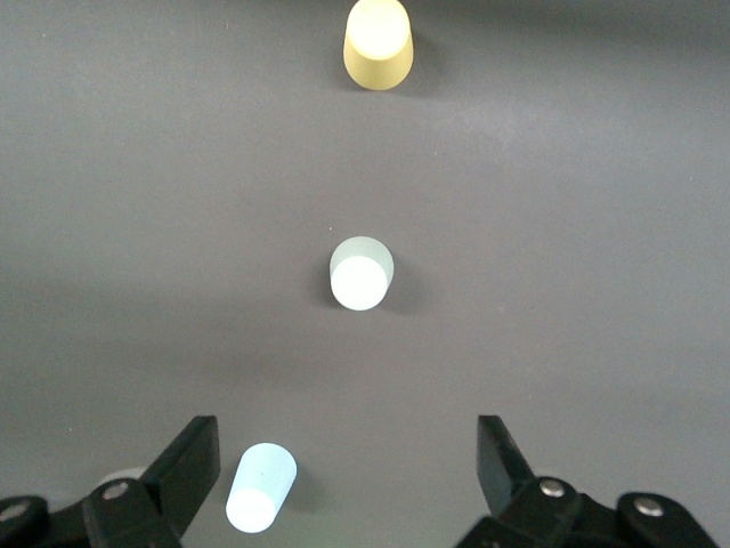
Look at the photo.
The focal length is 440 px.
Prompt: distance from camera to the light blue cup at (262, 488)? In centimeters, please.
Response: 51

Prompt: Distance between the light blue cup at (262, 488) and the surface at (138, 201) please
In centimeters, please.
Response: 37

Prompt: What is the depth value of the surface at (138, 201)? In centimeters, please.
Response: 52

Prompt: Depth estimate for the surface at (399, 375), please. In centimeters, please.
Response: 56

